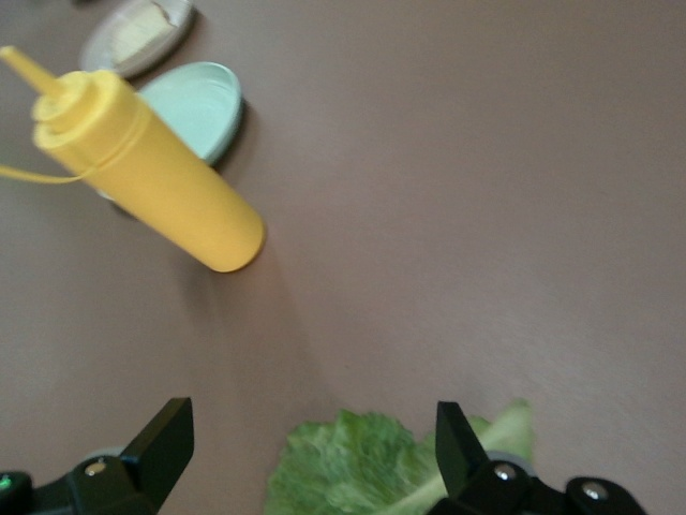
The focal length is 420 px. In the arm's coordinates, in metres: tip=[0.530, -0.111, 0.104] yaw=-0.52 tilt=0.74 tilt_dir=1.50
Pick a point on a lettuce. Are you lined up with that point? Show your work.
Lettuce: at (356, 464)
Where the gripper would land, going straight down: (388, 440)
Error right in the image ≈ -0.017 m
Error up in the image ≈ -0.012 m
Image right, in the arm's axes = (cos(yaw), sin(yaw)) = (cos(-0.52), sin(-0.52)) = (0.868, -0.497)
Image up, in the arm's axes = (-sin(yaw), cos(yaw)) = (0.497, 0.868)
Move = error right × image right + error up × image up = -0.017 × (0.868, -0.497) + (-0.012) × (0.497, 0.868) = (-0.021, -0.002) m
Target = tip + move = (0.530, -0.111) + (-0.021, -0.002) = (0.509, -0.113) m
Length of the move = √((-0.021)² + (-0.002)²) = 0.021 m
Lined up (within 0.02 m)? 0.021 ≥ 0.02, so no
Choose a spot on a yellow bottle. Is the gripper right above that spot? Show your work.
Yellow bottle: at (97, 126)
Where the gripper would land, going straight down: (388, 440)
Error right in the image ≈ -0.108 m
Error up in the image ≈ 0.146 m
Image right, in the arm's axes = (cos(yaw), sin(yaw)) = (cos(-0.52), sin(-0.52)) = (0.868, -0.497)
Image up, in the arm's axes = (-sin(yaw), cos(yaw)) = (0.497, 0.868)
Move = error right × image right + error up × image up = -0.108 × (0.868, -0.497) + 0.146 × (0.497, 0.868) = (-0.021, 0.180) m
Target = tip + move = (0.530, -0.111) + (-0.021, 0.180) = (0.509, 0.069) m
Length of the move = √((-0.021)² + 0.180²) = 0.181 m
Lined up (within 0.02 m)? 0.181 ≥ 0.02, so no
